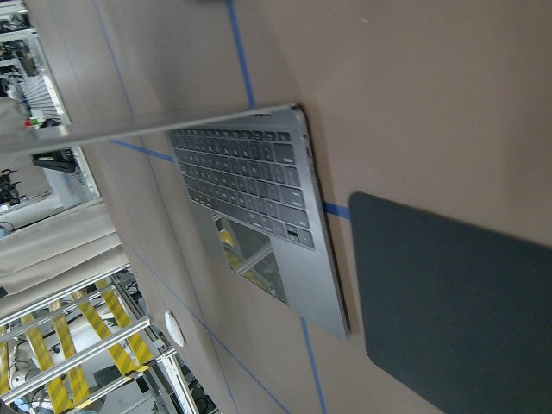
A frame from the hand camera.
Find the depth of the spot at pixel (291, 228). Report lengths in centimetres. No need to be exact. Answer: 33 centimeters
Find the depth of the spot at pixel (159, 226). Report lengths in centimetres. No need to be exact. Answer: 70 centimeters
Find the depth of the spot at pixel (338, 206). Report lengths in centimetres. No need to be exact. Answer: 28 centimeters
Find the depth of the spot at pixel (314, 22). Report lengths in centimetres. No need to be exact. Answer: 22 centimeters
